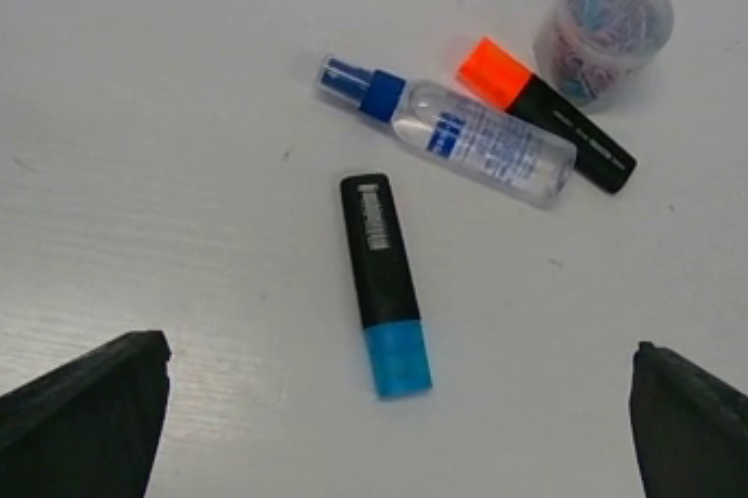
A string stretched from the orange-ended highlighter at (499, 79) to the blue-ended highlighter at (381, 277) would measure 12 centimetres.
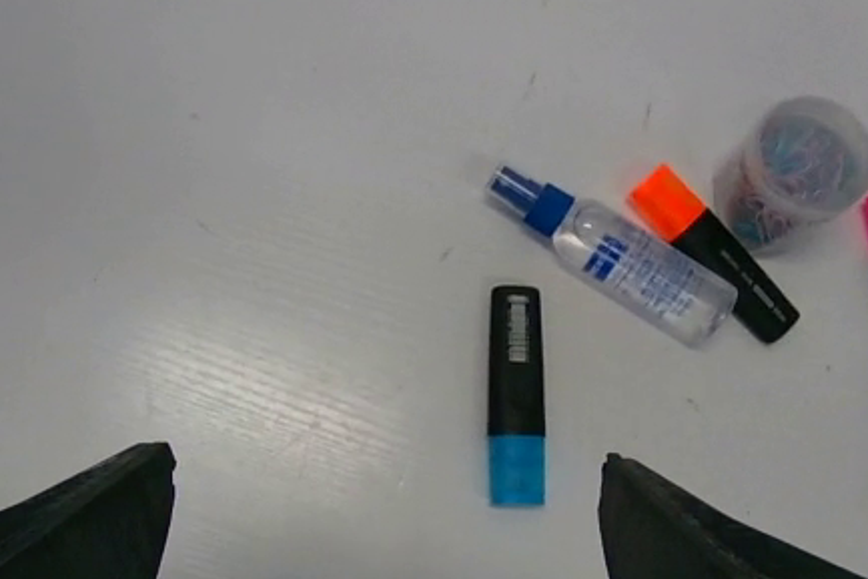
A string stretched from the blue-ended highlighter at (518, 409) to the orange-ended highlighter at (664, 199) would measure 13 centimetres.
